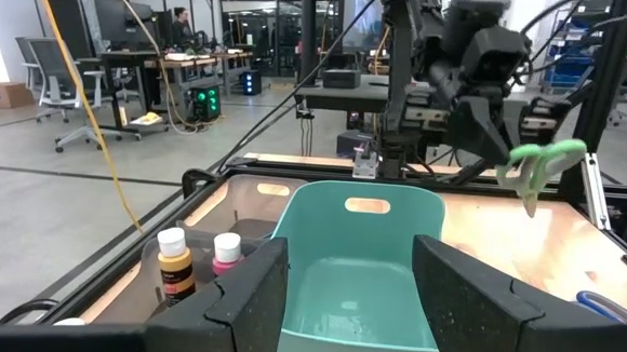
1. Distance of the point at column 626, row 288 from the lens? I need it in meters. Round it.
0.45m
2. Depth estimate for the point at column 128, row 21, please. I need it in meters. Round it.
3.64m
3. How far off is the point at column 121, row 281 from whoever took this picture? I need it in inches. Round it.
18in
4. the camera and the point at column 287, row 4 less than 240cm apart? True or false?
False
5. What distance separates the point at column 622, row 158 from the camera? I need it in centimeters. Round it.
344cm
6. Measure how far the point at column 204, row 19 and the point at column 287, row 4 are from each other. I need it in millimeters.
1242mm
